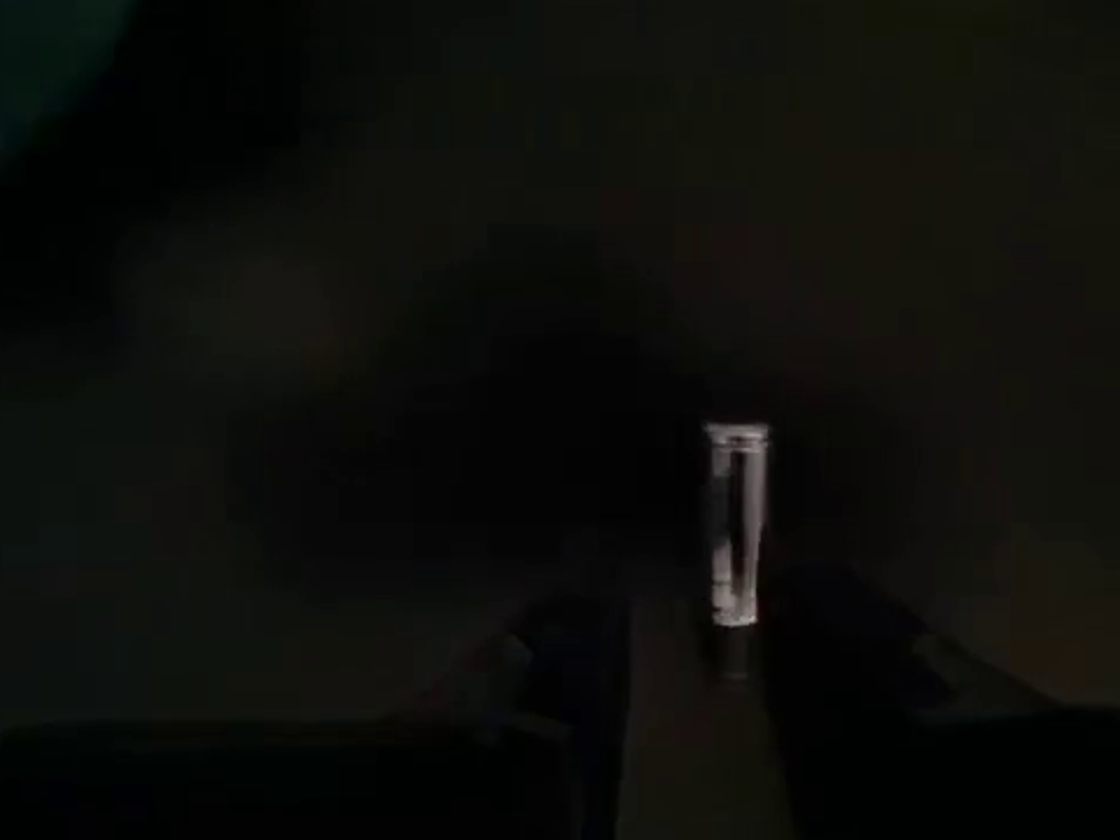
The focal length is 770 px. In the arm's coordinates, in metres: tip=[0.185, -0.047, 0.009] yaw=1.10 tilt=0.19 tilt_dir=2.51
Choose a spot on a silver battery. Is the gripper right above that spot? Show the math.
Silver battery: pixel (733, 526)
Going straight down, the gripper lands at: (663, 506)
Error right in the picture ≈ 0.012 m
Error up in the picture ≈ -0.003 m
Picture right, in the arm's axes = (cos(yaw), sin(yaw)) = (cos(1.10), sin(1.10)) = (0.454, 0.891)
Picture up, in the arm's axes = (-sin(yaw), cos(yaw)) = (-0.891, 0.454)
Move = error right × picture right + error up × picture up = 0.012 × (0.454, 0.891) + (-0.003) × (-0.891, 0.454) = (0.008, 0.009) m
Goal = tip + move = (0.185, -0.047) + (0.008, 0.009) = (0.193, -0.038) m
Distance to move = √(0.008² + 0.009²) = 0.012 m
Lined up (within 0.02 m)? 0.012 < 0.02, so yes
